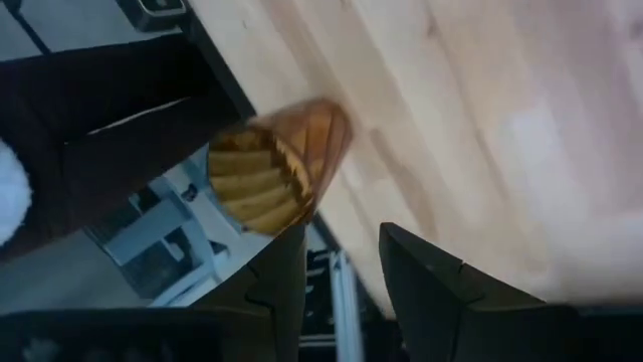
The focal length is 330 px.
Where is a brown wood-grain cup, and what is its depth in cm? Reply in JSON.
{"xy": [276, 181], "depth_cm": 26.8}
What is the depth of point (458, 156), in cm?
27.5
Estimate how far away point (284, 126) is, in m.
0.226
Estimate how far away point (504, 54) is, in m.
0.228
